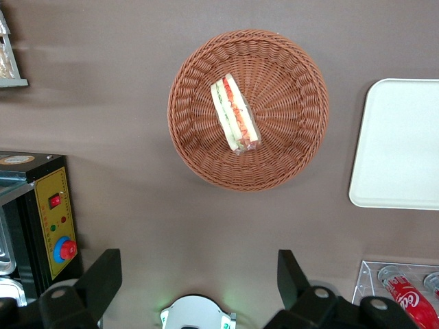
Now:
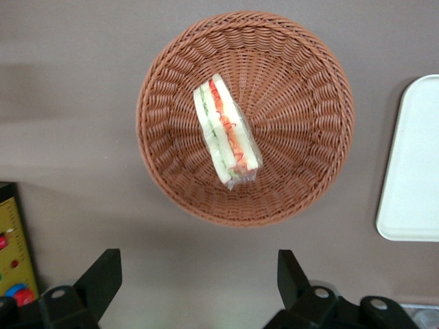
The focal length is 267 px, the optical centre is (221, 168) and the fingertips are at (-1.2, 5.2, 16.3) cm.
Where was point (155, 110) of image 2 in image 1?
[181, 99]
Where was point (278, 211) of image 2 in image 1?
[272, 179]
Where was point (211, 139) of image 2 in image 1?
[224, 120]
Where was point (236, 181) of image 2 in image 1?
[241, 150]
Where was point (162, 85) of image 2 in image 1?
[188, 81]
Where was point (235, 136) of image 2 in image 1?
[242, 118]
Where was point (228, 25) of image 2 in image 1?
[239, 38]
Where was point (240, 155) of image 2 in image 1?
[245, 131]
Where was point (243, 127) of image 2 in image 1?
[248, 112]
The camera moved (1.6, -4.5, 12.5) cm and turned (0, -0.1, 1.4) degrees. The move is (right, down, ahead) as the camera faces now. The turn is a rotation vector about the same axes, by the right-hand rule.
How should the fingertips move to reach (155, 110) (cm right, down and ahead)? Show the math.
Same point in image 1: (181, 99)
Lens distortion: small
With the camera's turn undone = (181, 99) rotated by (0, 0.1, -1.4) degrees = (180, 100)
Parallax in x = 180 - 155 = 25 px
Pixels from centre = 180 - 221 = -41 px
Depth = (focal length * move right - pixels from centre * move ahead) / parallax = (267 * 1.6 - (-41) * 12.5) / 25 = (427.2 - (-512.5)) / 25 = 939.7 / 25 = 37.6 cm
Right of the camera = (x - centre x) * depth / focal length = (155 - 221) * 37.6 / 267 = -9.3 cm
Down from the camera = (y - centre y) * depth / focal length = (110 - 168) * 37.6 / 267 = -8.2 cm
Offset = (right, down, depth) - fingertips = (-9.3, -8.2, 37.6) - (-1.2, 5.2, 16.3) = (-8.1, -13.4, 21.3) cm
Between the fingers? no
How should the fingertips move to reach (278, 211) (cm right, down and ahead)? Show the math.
Same point in image 1: (272, 179)
Lens distortion: small
With the camera's turn undone = (272, 179) rotated by (0, 0.1, -1.4) degrees = (273, 178)
Parallax in y = 178 - 211 = -33 px
Pixels from centre = 178 - 168 = 10 px
Depth = (focal length * move down - pixels from centre * move ahead) / parallax = (267 * (-4.5) - 10 * 12.5) / (-33) = (-1201.5 - 125) / (-33) = -1326.5 / (-33) = 40.2 cm
Right of the camera = (x - centre x) * depth / focal length = (278 - 221) * 40.2 / 267 = 8.6 cm
Down from the camera = (y - centre y) * depth / focal length = (211 - 168) * 40.2 / 267 = 6.5 cm
Offset = (right, down, depth) - fingertips = (8.6, 6.5, 40.2) - (-1.2, 5.2, 16.3) = (9.8, 1.3, 23.9) cm
Between the fingers? no
